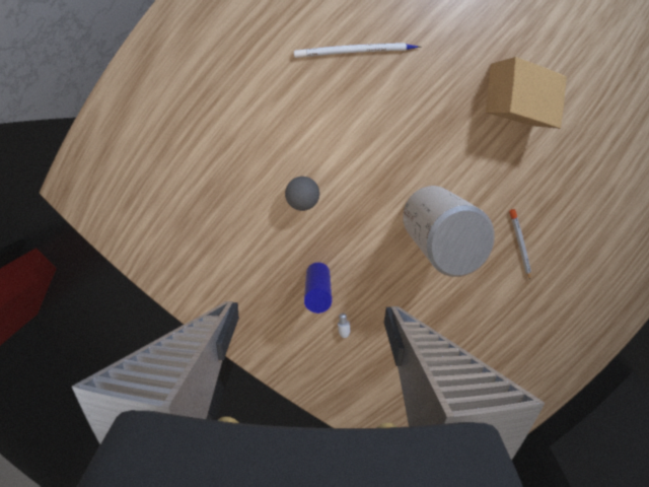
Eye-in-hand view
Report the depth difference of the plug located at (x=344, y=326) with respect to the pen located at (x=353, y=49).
107 millimetres.
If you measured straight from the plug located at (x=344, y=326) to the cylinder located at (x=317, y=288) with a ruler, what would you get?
111 millimetres.
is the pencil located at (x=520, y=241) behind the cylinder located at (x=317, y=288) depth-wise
Yes.
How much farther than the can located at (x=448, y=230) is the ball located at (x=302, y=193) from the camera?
57 millimetres.
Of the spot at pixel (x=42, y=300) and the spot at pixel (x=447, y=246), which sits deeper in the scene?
The spot at pixel (x=42, y=300).
